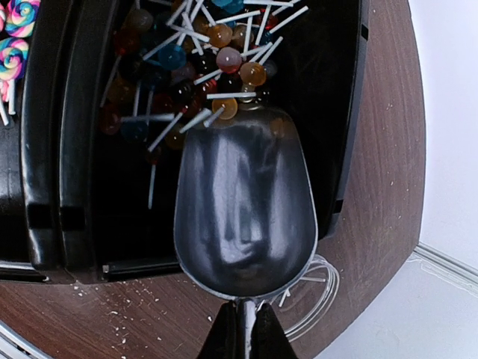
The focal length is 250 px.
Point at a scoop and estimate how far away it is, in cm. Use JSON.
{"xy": [246, 222], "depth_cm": 11.1}
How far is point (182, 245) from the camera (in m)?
0.097
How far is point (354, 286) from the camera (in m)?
0.431
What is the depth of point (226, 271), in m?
0.097
